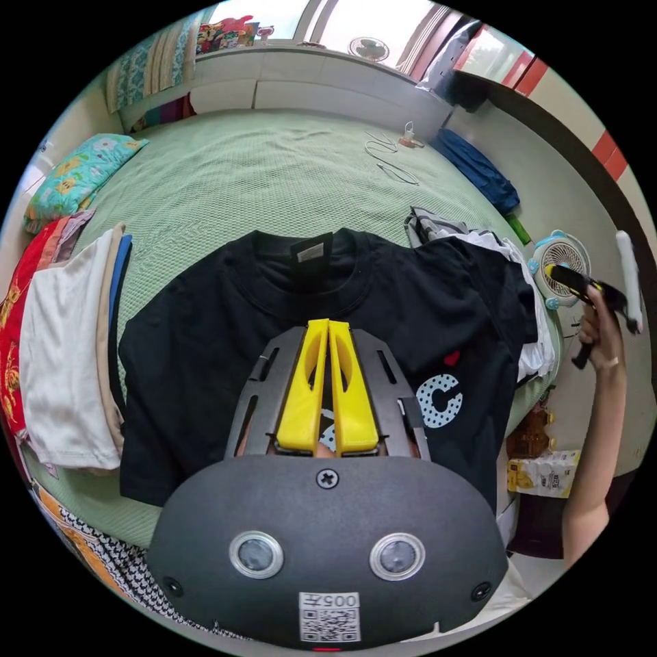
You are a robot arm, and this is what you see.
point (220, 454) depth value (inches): 7.4
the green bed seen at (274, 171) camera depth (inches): 14.4
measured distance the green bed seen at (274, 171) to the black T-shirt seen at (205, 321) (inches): 16.2
